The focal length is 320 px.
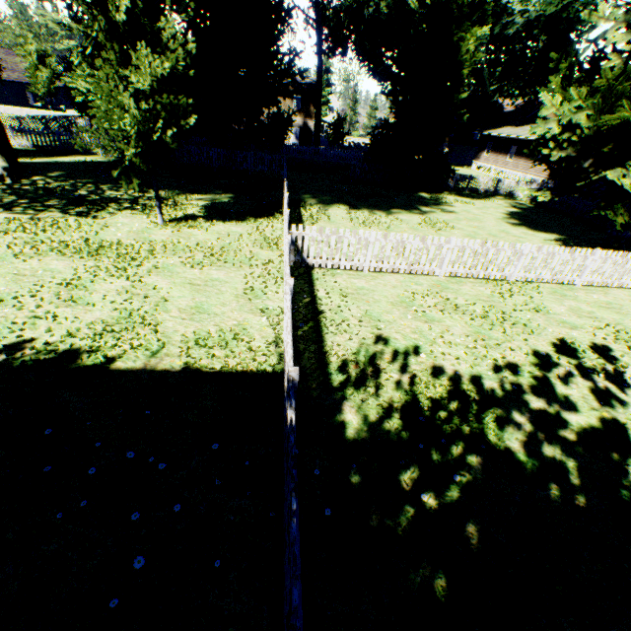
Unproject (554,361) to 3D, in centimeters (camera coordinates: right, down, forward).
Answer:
(523, 100, 690)

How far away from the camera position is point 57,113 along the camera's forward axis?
39750mm

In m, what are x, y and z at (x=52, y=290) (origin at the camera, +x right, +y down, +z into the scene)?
(-5.93, -0.57, 7.12)

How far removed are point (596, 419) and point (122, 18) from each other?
1372 cm

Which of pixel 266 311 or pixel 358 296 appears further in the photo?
pixel 358 296

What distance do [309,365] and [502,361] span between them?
4.14m

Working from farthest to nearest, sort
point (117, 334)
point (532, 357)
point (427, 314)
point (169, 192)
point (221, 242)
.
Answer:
point (169, 192)
point (221, 242)
point (427, 314)
point (532, 357)
point (117, 334)

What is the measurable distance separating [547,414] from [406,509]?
11.2 ft

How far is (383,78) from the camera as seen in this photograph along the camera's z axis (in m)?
37.4

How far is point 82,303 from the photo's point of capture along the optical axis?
269 inches

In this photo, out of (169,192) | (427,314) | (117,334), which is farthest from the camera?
(169,192)

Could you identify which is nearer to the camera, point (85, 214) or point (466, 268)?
point (466, 268)

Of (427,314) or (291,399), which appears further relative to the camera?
(427,314)

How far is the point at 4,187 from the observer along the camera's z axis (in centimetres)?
1338

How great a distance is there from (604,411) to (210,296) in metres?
8.33

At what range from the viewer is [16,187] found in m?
13.6

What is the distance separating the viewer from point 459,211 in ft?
63.3

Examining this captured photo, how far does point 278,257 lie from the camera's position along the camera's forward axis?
10109 millimetres

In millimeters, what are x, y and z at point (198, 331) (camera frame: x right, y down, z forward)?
(-2377, 331, 6418)

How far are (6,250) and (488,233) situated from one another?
1845cm

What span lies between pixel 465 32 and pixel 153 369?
86.8ft

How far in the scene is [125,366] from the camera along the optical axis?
212 inches

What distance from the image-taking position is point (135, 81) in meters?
8.62
